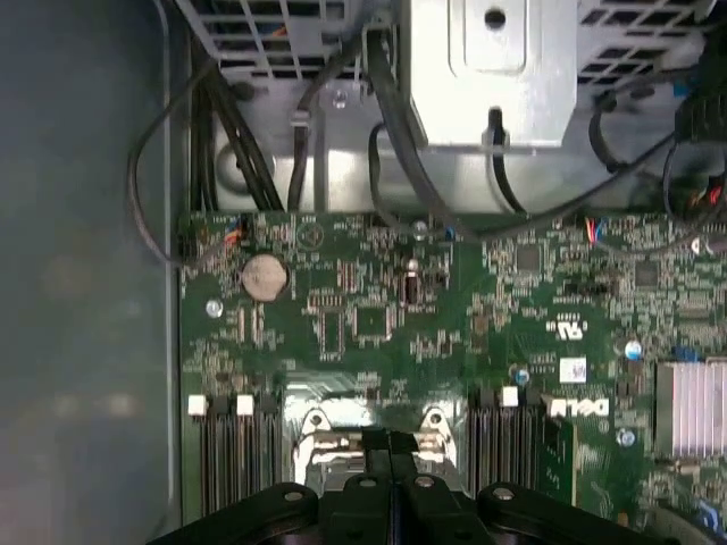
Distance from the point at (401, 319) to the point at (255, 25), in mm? about 136 millimeters
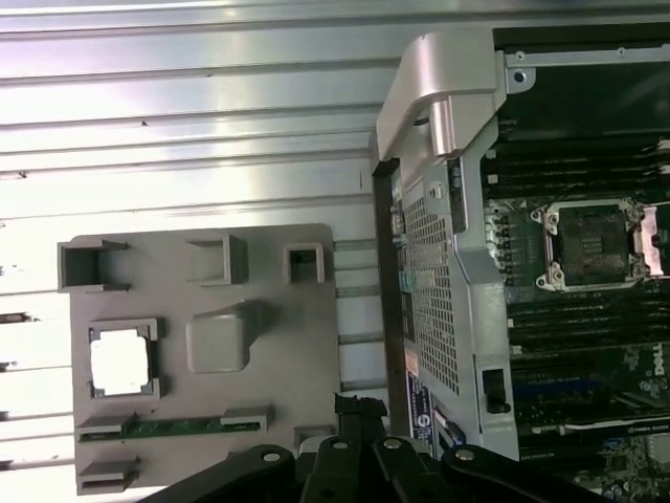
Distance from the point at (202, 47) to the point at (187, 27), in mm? about 22 millimeters
